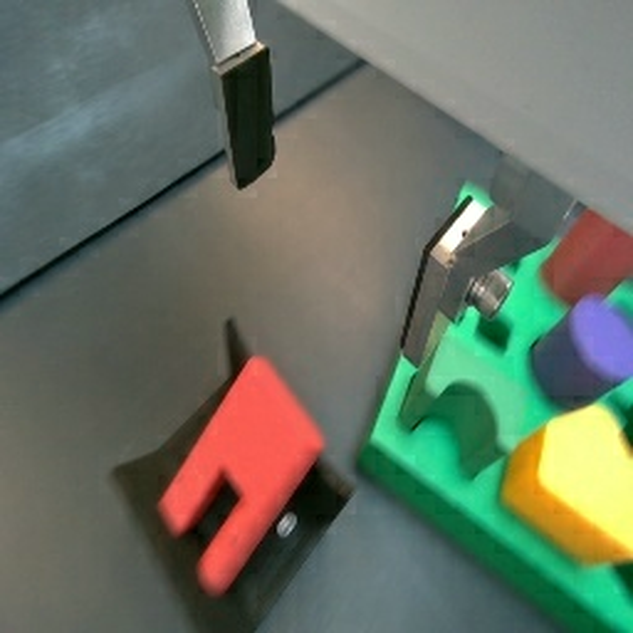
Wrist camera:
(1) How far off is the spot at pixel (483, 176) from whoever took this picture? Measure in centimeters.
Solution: The camera is 46.7 centimeters from the spot at pixel (483, 176).
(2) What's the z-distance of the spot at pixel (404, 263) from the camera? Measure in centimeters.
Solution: Close to 40.1 centimeters.
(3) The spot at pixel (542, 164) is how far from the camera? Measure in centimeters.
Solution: Close to 6.6 centimeters.
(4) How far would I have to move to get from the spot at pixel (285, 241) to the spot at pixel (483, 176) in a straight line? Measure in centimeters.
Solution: It's about 25.7 centimeters.
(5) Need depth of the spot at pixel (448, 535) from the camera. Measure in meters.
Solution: That's 0.299 meters.
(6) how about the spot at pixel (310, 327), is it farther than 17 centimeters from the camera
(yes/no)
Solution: Yes.
